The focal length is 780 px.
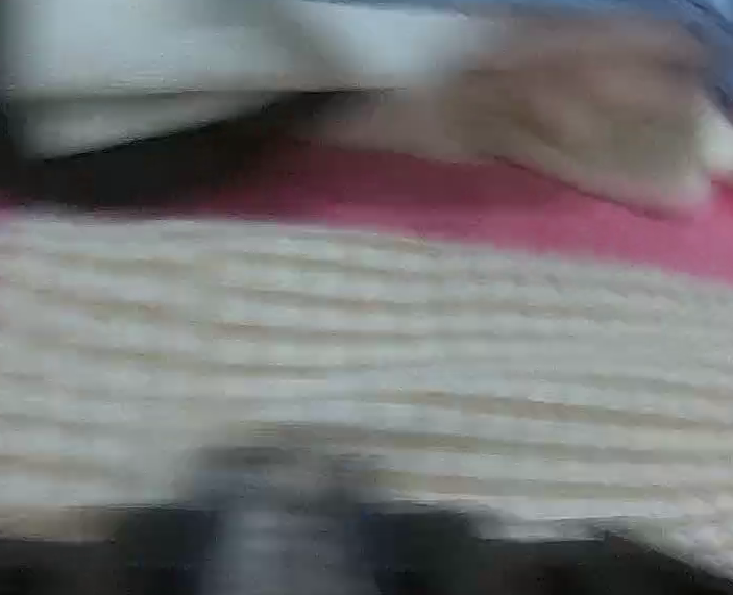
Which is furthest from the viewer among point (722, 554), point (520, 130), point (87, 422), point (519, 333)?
point (520, 130)

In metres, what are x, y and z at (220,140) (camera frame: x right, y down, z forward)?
(-0.047, -0.051, 0.248)

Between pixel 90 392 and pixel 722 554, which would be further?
pixel 722 554

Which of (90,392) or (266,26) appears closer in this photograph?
(90,392)

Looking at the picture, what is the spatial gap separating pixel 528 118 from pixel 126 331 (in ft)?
0.677

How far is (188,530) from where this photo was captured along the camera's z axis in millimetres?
106

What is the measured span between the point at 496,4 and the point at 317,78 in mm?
59

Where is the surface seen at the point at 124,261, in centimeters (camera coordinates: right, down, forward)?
(-6.3, -1.0, 19.8)

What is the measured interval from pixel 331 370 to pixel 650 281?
0.140 m

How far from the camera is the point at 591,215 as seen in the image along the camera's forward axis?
0.326 metres

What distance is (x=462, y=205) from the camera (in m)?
0.297

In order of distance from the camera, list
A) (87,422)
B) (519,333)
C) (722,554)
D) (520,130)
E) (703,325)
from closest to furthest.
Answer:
(87,422) → (722,554) → (519,333) → (703,325) → (520,130)

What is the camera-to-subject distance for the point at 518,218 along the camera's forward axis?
30.4cm

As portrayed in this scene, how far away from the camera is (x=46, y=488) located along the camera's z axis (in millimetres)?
149

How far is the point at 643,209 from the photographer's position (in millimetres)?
348

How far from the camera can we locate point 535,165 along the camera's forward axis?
336mm

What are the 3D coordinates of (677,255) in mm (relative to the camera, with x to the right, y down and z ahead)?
(138, -18, 327)

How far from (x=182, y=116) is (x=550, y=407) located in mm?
137

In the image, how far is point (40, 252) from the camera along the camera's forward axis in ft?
0.627

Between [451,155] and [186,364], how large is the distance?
174 millimetres

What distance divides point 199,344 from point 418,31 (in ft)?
0.364

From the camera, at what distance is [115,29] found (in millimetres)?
206

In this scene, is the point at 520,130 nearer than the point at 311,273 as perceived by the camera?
No
